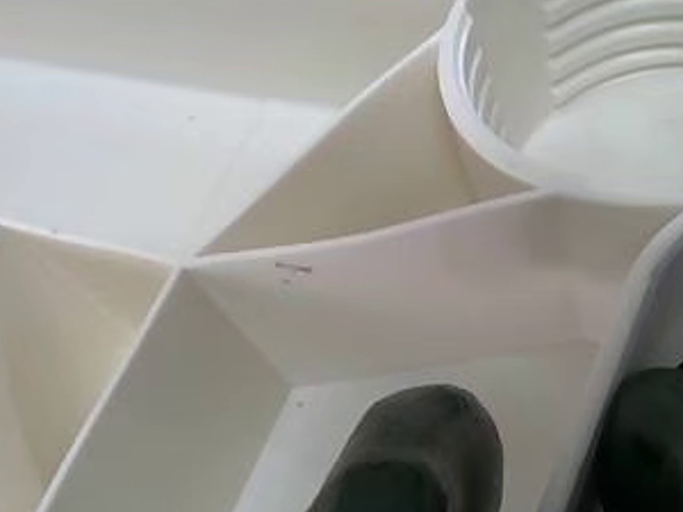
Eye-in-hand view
Of point column 665, row 96 and point column 549, row 310, which is a longer way from the camera?
A. point column 549, row 310
B. point column 665, row 96
B
distance from point column 165, row 265 to point column 549, row 310?
A. 5 inches
B. 2 inches
C. 3 inches
B
Please report the distance between the lens and point column 297, row 253.
A. 17 inches
B. 9 inches
C. 5 inches
D. 2 inches
C
Is point column 408, row 333 nearer than 3 inches to the camera or not?
A. No
B. Yes
A
how far away is point column 165, row 265 from the camera in this shot
A. 8 inches
B. 5 inches
B
Tell me how far into the scene point column 80, row 55 sits, measured from the camera.
A. 8 inches
B. 14 inches
C. 24 inches
A
How much distance separates the camera from point column 445, row 110?
A. 5 inches
B. 3 inches
A
